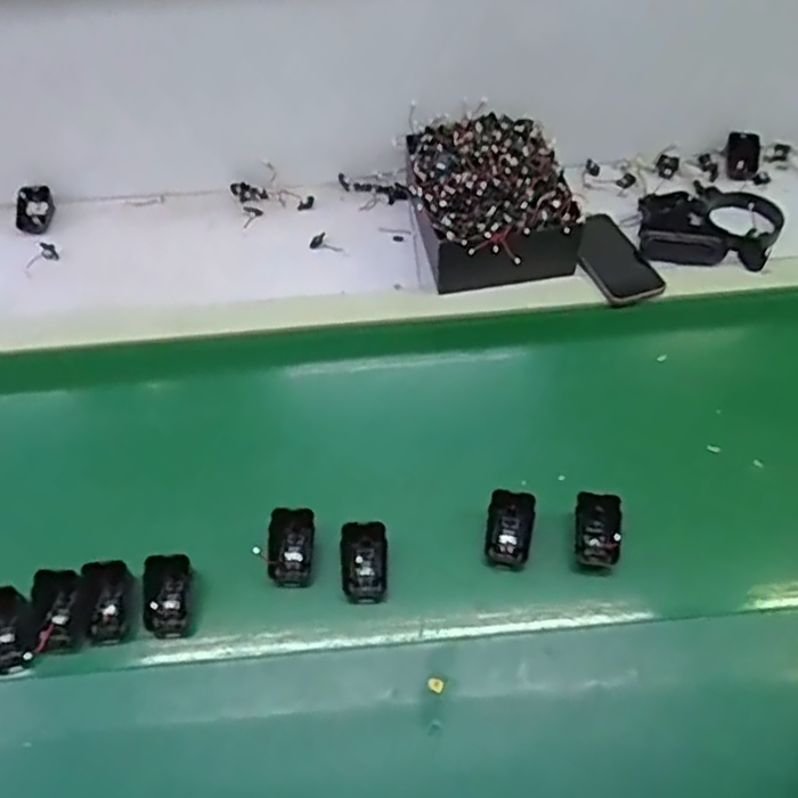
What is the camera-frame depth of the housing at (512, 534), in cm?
71.8
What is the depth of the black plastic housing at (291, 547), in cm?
71.8
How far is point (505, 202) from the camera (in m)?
0.902
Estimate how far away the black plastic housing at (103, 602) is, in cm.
69.0
